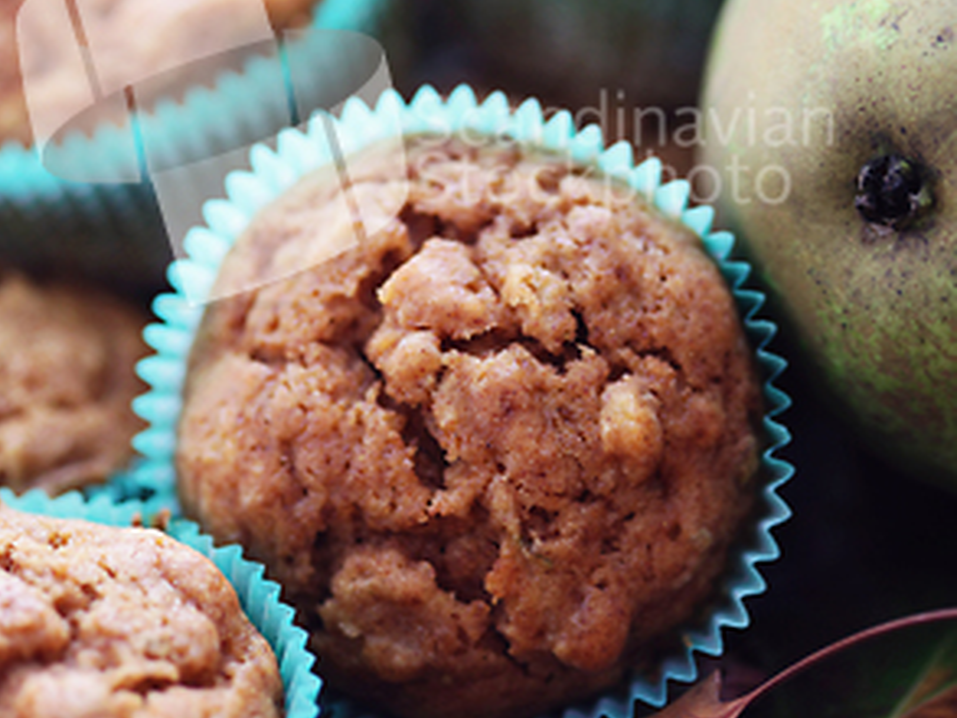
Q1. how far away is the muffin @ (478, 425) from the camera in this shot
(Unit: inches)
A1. 7.6

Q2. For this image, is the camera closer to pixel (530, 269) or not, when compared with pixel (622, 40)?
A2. Yes

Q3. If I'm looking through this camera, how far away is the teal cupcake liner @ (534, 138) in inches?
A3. 8.3

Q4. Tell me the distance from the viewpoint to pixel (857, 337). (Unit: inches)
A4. 7.9

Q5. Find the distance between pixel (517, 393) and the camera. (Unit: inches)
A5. 7.6

